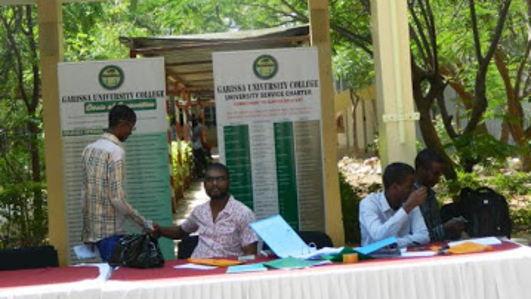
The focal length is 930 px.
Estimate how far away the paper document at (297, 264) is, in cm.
473.4
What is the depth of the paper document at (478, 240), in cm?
515.2
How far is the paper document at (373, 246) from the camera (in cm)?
498.0
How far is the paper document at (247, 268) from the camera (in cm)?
475.8
